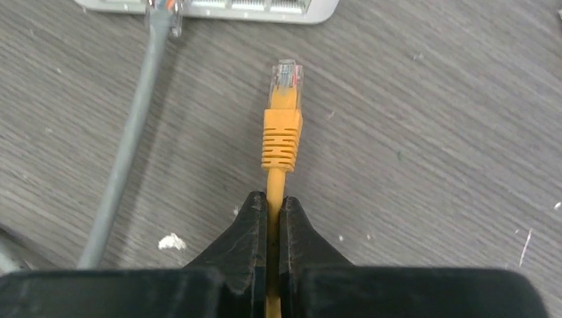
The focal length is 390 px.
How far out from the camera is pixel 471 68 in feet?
0.564

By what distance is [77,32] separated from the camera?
149 mm

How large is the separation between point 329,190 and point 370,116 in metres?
0.036

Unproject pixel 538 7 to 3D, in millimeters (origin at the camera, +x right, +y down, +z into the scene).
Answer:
(122, -72, 179)

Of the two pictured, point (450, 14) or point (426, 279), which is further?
point (450, 14)

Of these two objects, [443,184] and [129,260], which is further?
[443,184]

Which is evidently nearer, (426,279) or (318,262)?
(426,279)

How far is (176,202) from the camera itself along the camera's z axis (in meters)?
0.150

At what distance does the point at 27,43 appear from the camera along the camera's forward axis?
0.480 feet

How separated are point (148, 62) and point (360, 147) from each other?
0.297ft

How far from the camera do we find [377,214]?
0.529 feet

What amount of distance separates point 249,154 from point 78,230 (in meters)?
0.071

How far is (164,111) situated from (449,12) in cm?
13.3

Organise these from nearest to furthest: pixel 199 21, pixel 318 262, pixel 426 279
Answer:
pixel 426 279, pixel 318 262, pixel 199 21

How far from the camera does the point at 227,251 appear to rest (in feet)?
0.288

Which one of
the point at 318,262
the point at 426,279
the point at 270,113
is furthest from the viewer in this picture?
the point at 270,113

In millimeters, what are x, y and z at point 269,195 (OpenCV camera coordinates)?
(-4, 12, 130)

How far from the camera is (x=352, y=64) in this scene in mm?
164

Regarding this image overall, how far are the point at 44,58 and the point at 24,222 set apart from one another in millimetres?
63

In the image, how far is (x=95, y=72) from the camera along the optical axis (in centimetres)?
14.9

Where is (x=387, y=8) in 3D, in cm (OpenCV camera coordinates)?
(4.7, -6.6, 16.8)

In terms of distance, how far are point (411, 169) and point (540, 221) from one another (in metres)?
0.066

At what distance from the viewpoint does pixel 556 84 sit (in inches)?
6.99
